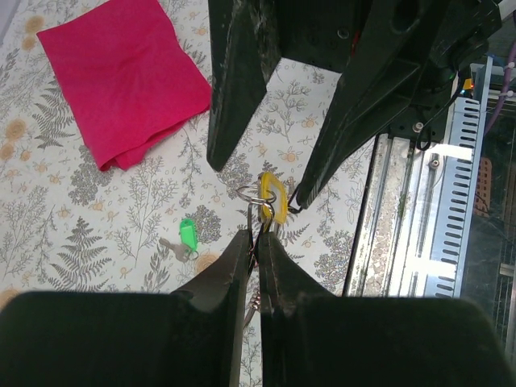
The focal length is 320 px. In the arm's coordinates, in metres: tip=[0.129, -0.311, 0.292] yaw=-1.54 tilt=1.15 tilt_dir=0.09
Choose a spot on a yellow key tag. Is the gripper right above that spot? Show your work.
Yellow key tag: at (266, 181)
Spot straight below the gripper: (284, 267)
Gap right in the image ≈ 0.007 m (as if seen from straight overhead; perspective puts the point's pixel left of the landing spot)
Gap up in the image ≈ 0.026 m
Image right, in the arm's axes = (cos(yaw), sin(yaw)) = (cos(-1.54), sin(-1.54)) = (0.031, -1.000)
Image up, in the arm's axes = (-sin(yaw), cos(yaw)) = (1.000, 0.031)
Move = gap right · image right + gap up · image up = 0.007 · (0.031, -1.000) + 0.026 · (1.000, 0.031) = (0.026, -0.006) m
New position = tip + move = (0.129, -0.311) + (0.026, -0.006) = (0.155, -0.317) m
Distance to move = √(0.026² + (-0.006)²) = 0.027 m
Lined up (within 0.02 m)? 0.027 ≥ 0.02, so no
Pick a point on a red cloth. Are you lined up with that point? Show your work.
Red cloth: at (131, 86)
Spot straight below the gripper: (284, 267)
Gap right in the image ≈ -0.232 m
Gap up in the image ≈ 0.280 m
Image right, in the arm's axes = (cos(yaw), sin(yaw)) = (cos(-1.54), sin(-1.54)) = (0.031, -1.000)
Image up, in the arm's axes = (-sin(yaw), cos(yaw)) = (1.000, 0.031)
Move = gap right · image right + gap up · image up = -0.232 · (0.031, -1.000) + 0.280 · (1.000, 0.031) = (0.273, 0.241) m
New position = tip + move = (0.129, -0.311) + (0.273, 0.241) = (0.402, -0.070) m
Distance to move = √(0.273² + 0.241²) = 0.364 m
Lined up (within 0.02 m)? 0.364 ≥ 0.02, so no
